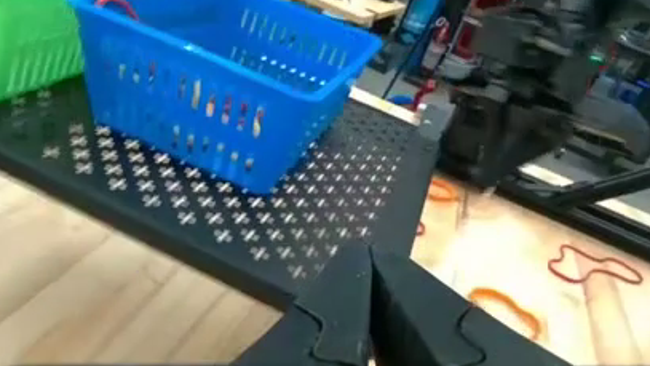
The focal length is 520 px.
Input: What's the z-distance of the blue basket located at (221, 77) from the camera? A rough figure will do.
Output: around 0.20 metres
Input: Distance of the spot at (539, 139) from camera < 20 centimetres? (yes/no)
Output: no
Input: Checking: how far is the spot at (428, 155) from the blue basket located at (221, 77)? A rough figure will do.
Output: around 0.18 metres
